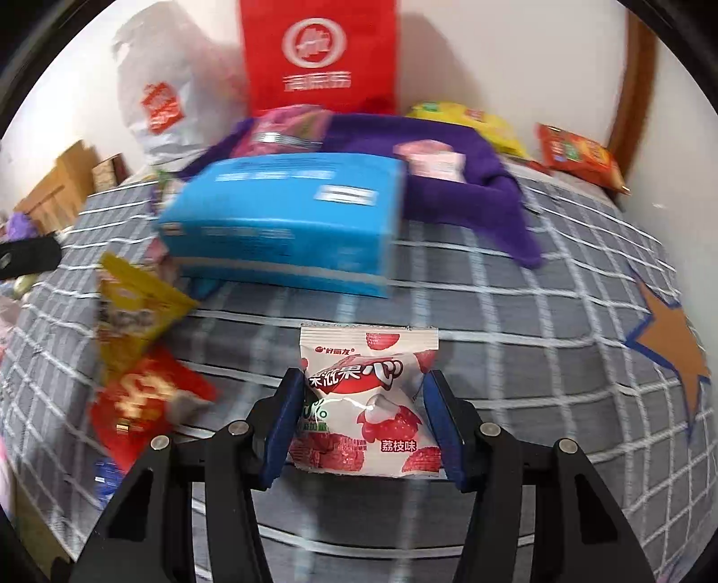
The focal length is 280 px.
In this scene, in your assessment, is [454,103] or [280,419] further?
[454,103]

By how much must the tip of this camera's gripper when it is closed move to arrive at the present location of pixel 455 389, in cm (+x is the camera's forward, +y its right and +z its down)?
(0.1, 4.4, 0.6)

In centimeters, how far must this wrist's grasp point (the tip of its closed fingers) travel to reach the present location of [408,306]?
5.3

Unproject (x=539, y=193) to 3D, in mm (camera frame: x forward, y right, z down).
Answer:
(251, 199, -128)

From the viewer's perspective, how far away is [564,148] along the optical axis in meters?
0.317

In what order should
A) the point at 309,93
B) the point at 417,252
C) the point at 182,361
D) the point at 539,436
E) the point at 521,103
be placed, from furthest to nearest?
the point at 521,103
the point at 309,93
the point at 417,252
the point at 182,361
the point at 539,436

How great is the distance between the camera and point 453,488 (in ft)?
0.317

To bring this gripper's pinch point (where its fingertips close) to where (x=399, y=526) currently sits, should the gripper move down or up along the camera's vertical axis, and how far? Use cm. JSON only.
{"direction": "down", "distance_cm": 5.6}

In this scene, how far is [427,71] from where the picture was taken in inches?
13.59

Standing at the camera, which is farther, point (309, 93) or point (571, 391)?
point (309, 93)

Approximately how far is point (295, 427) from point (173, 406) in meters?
0.066

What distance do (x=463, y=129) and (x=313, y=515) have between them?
41.8 cm

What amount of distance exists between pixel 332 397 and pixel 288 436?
2.2cm

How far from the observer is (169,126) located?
1.001 ft

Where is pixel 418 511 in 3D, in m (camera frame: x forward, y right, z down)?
(0.092, 0.022, 0.087)

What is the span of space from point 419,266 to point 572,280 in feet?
0.405

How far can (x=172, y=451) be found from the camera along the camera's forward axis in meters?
0.060

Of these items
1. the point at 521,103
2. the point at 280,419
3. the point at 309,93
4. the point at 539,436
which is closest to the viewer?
the point at 280,419

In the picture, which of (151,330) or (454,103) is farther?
(454,103)

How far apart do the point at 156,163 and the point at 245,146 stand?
30.8 centimetres

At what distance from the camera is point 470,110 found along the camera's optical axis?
34.3 cm

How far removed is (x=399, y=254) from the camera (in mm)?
189

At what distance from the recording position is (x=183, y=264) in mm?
166

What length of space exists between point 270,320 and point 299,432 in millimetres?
76

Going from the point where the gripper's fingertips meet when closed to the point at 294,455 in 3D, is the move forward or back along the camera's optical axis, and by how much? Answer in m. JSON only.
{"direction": "back", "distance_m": 0.036}

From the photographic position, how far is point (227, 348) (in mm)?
143

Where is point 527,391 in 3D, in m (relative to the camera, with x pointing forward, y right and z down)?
(0.126, 0.088, 0.046)
